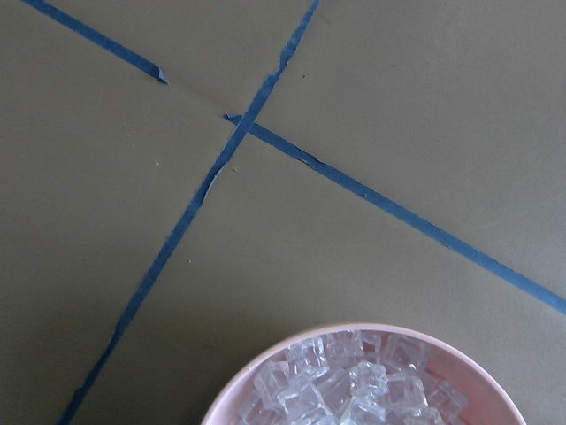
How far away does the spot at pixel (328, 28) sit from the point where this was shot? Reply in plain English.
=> 0.337m, roughly.
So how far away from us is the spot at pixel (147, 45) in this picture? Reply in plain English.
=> Its depth is about 0.342m.
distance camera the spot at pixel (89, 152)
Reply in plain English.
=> Its depth is about 0.341m.
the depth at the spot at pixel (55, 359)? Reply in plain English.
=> Close to 0.337m.
